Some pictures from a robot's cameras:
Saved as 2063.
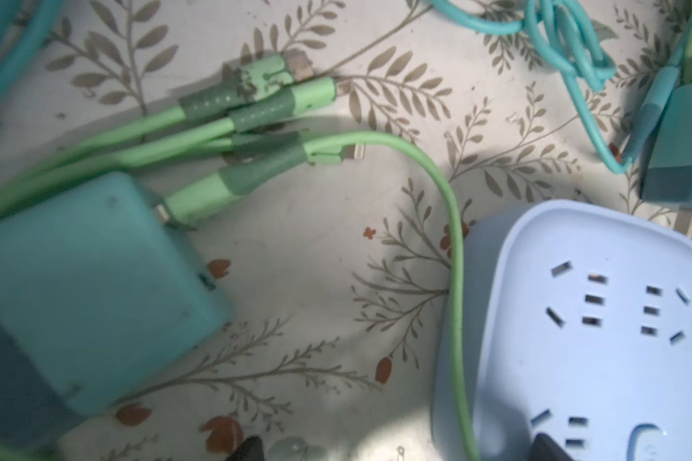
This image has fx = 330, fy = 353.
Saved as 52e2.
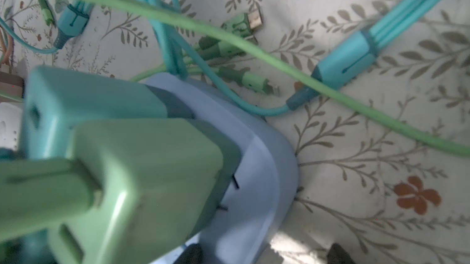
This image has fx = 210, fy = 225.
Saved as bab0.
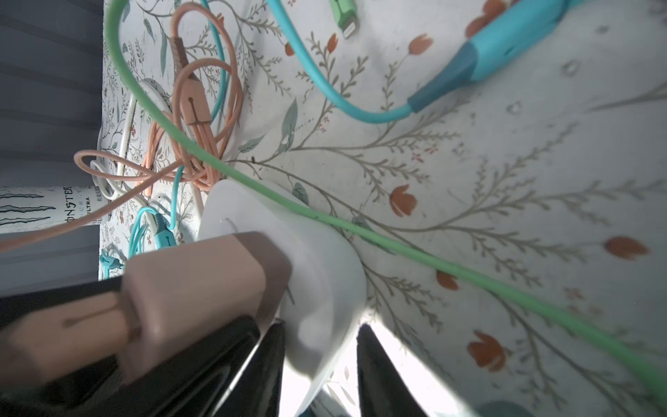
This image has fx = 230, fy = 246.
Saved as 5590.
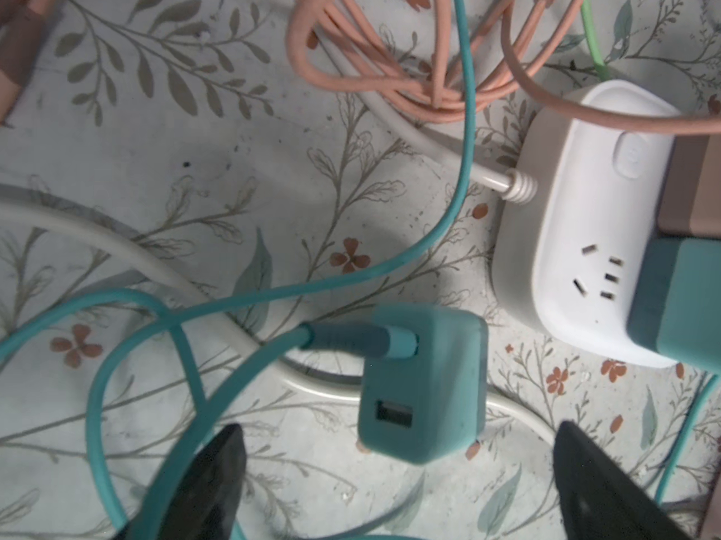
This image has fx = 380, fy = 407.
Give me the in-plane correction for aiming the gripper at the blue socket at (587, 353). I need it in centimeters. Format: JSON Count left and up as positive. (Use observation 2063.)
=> {"left_cm": -6.1, "up_cm": 1.8}
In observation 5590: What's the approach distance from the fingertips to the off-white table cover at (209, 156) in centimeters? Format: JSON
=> {"result_cm": 6.0}
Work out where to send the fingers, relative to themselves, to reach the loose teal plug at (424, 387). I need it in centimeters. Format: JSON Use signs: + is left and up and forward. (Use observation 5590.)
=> {"left_cm": -0.8, "up_cm": 0.7, "forward_cm": 1.1}
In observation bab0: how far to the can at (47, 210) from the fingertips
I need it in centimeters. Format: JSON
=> {"result_cm": 43.1}
